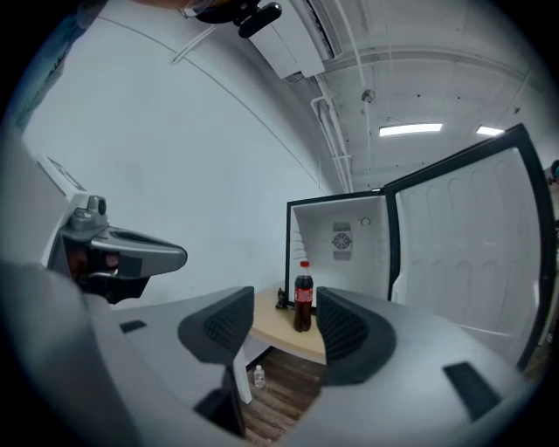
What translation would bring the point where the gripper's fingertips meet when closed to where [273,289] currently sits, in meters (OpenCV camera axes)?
(-0.042, 0.382, 0.688)

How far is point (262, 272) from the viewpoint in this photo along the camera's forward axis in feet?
3.236

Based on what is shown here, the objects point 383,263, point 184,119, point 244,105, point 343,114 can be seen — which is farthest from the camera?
point 343,114

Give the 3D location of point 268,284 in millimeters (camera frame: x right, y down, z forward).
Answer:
(-106, 519, 1037)

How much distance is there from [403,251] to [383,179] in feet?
16.730

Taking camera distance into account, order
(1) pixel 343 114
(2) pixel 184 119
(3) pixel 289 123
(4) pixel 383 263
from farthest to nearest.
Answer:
(1) pixel 343 114, (3) pixel 289 123, (2) pixel 184 119, (4) pixel 383 263

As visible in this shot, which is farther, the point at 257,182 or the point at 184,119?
the point at 257,182

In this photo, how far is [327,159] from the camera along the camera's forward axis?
10.122ft

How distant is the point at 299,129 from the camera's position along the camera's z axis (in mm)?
1834

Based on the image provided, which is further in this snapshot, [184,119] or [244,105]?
[244,105]

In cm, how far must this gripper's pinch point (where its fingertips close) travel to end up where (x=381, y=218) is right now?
48.8

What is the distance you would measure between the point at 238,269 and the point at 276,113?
1.659 m

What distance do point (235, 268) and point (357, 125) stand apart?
11.452 feet

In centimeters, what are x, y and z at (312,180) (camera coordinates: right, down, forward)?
(51.8, -70.0, 213.0)

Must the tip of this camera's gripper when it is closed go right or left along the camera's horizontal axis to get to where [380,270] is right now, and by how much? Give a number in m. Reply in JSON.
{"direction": "right", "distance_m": 0.407}

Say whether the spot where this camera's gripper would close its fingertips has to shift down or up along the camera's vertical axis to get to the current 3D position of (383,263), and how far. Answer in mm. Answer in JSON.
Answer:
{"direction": "down", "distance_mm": 94}

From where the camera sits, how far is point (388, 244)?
35.8 centimetres

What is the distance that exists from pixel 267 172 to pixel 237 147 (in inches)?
14.03

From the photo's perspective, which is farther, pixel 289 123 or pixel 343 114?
pixel 343 114

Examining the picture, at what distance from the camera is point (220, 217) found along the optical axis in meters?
0.720

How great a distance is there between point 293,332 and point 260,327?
112mm

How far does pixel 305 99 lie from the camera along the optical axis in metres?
1.808

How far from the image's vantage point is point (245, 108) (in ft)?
2.928

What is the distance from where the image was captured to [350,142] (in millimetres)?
2846

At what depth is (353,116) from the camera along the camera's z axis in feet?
6.955

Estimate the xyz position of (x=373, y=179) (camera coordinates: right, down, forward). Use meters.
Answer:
(3.261, -1.510, 4.014)

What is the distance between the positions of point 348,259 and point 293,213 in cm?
36.0
